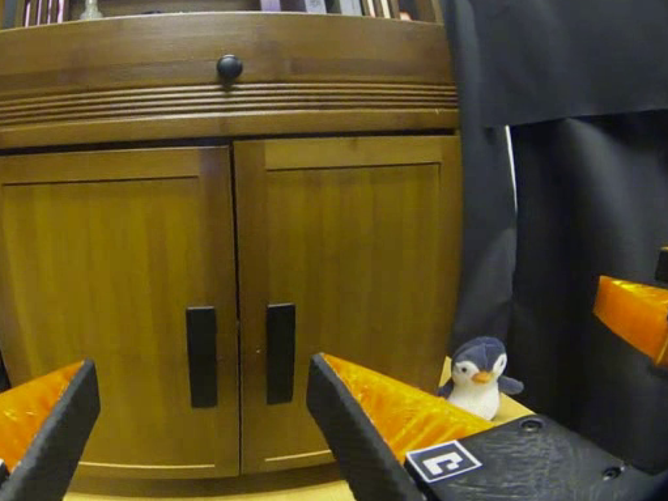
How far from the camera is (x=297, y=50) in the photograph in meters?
0.390

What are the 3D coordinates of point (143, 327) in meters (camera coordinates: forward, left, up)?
(0.403, 0.194, -0.099)

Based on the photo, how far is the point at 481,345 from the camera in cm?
66.4

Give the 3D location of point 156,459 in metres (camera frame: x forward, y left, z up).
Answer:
(0.461, 0.204, -0.329)

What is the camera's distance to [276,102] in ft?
1.291

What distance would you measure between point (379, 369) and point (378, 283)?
135 millimetres

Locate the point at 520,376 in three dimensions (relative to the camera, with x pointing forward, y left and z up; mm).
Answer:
(1096, -569, -425)

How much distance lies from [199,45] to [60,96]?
0.155 meters

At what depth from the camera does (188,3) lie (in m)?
0.631

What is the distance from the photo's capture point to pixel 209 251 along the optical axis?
40.8 centimetres

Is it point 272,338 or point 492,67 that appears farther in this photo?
point 492,67

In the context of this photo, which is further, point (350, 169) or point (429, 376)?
point (429, 376)

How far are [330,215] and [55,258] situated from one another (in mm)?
291

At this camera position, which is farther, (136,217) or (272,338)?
(272,338)

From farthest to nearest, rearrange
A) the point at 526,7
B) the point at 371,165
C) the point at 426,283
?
the point at 526,7 → the point at 426,283 → the point at 371,165

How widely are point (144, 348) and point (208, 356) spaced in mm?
70

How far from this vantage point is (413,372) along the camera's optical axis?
0.539 meters

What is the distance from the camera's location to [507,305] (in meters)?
1.236

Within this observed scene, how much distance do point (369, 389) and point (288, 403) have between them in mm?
393

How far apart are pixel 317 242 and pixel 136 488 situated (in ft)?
1.732

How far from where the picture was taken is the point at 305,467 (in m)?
0.622

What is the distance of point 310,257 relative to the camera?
1.463 feet

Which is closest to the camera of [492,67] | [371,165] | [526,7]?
[371,165]
